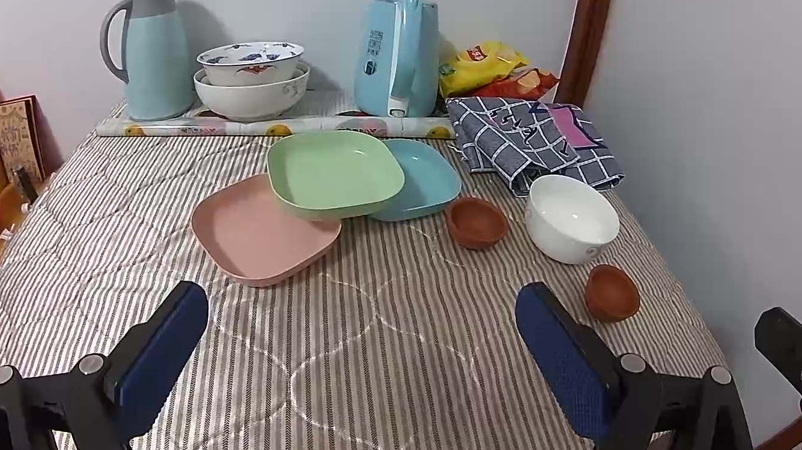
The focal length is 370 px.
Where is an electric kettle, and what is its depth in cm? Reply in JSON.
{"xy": [399, 57], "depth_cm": 49.8}
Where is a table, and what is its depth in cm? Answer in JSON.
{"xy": [369, 393], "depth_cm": 25.9}
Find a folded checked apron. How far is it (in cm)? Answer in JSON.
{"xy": [531, 135], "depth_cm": 54.0}
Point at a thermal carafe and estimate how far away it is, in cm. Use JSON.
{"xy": [153, 51], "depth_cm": 50.8}
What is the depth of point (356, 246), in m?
0.390
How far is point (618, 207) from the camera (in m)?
0.480
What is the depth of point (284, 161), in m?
0.434
